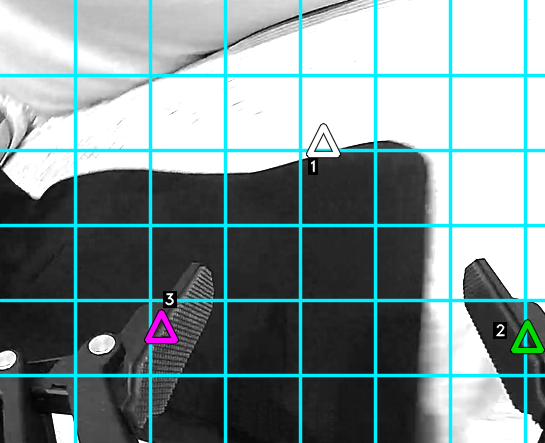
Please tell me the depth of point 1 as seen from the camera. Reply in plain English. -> 298 millimeters, roughly.
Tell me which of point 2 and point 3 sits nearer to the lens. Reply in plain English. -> Closer: point 2
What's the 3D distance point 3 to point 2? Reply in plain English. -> Roughly 89 millimeters.
